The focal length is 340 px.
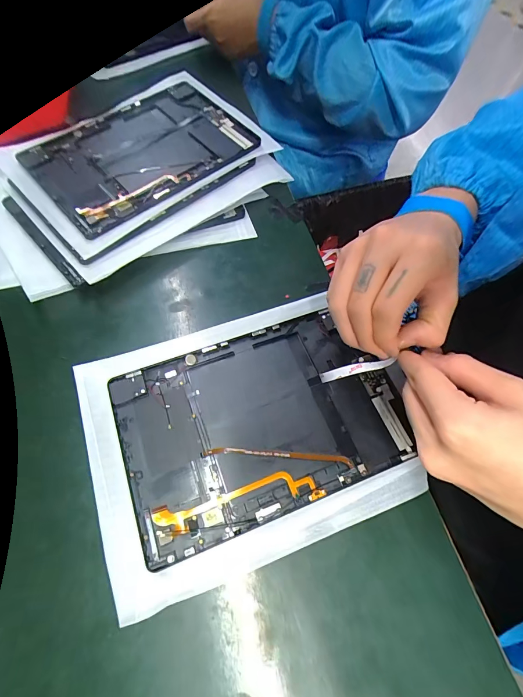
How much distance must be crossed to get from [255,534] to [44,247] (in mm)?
339

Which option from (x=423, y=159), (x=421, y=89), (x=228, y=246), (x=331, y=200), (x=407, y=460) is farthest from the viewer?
(x=331, y=200)

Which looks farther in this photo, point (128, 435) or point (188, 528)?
point (128, 435)

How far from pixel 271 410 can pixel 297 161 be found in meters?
0.558

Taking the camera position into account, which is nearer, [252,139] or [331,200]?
[252,139]

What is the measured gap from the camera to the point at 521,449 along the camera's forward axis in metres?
0.175

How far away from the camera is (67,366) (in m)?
0.309

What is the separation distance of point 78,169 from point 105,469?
32.2 centimetres

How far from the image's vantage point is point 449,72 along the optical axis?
46.3cm

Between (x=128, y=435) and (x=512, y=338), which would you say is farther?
(x=128, y=435)

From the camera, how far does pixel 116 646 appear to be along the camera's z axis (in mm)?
231

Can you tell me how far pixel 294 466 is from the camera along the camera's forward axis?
28.0 centimetres

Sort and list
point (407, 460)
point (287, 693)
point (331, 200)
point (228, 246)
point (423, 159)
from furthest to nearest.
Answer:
point (331, 200), point (228, 246), point (423, 159), point (407, 460), point (287, 693)

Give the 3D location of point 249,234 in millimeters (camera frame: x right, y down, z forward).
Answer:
(-14, -128, 388)

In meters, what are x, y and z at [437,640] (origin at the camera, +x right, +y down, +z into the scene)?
(0.122, 0.203, 0.238)

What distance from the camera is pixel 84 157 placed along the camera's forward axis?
389 mm

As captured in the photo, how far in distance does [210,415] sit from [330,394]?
10.7cm

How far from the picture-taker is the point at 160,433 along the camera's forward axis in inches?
11.37

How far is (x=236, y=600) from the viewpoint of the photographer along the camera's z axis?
24.2 cm

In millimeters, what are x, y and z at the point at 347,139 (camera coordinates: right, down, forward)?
(162, -394, 648)

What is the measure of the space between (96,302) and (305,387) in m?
0.219

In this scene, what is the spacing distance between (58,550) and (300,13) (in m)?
0.665

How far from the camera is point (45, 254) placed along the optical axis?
13.74 inches
